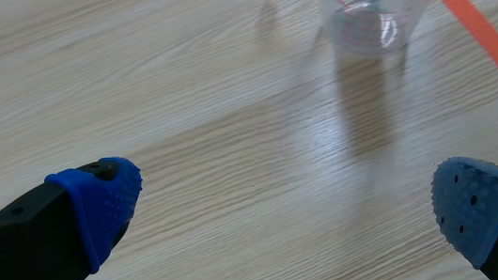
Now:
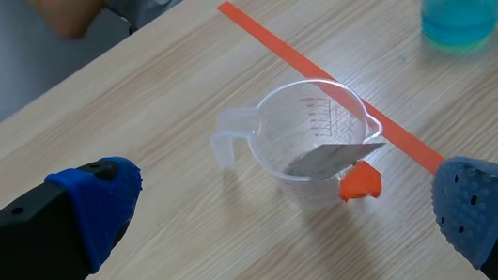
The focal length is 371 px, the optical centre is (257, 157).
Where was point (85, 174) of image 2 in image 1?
on the gripper
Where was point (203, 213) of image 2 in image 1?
[232, 37]
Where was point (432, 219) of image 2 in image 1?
[475, 98]
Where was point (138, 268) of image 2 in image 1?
[151, 73]
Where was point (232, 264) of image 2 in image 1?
[251, 91]
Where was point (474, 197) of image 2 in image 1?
on the gripper
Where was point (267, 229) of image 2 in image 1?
[296, 67]
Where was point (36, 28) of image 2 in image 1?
out of view
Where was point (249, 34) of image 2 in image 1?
out of view
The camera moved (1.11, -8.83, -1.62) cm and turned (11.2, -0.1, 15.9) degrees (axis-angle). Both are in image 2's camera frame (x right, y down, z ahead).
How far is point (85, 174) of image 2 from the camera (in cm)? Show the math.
Match in image 1: it moves with the camera, so can't triangulate
Depth by eye ≈ 9.0 cm
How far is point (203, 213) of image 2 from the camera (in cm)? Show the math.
Match in image 1: (232, 37)
Lens distortion: small
Corrected for the turn = (232, 37) rotated by (-11.2, 0.1, -15.9) degrees = (213, 123)
Parallax in y = 123 - 213 = -90 px
Pixels from centre = 123 - 157 = -34 px
Depth = (focal length × move down - pixels from centre × move ahead) / parallax = (371 × (-8.83) - (-34) × (-1.62)) / (-90) = (-3275.93 - 55.08) / (-90) = -3331.01 / (-90) = 37.0 cm
